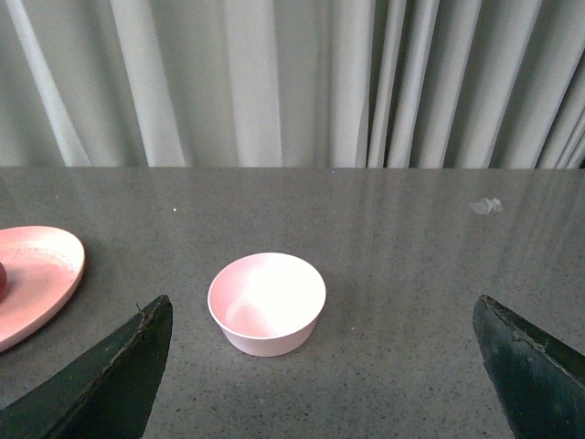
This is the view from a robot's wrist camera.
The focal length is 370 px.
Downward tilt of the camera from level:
33 deg
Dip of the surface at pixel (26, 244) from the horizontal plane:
36 deg
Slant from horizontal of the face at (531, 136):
82 deg
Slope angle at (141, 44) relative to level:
87 deg
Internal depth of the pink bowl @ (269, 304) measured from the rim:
4.1 cm
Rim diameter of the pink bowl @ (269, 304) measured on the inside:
11.3 cm
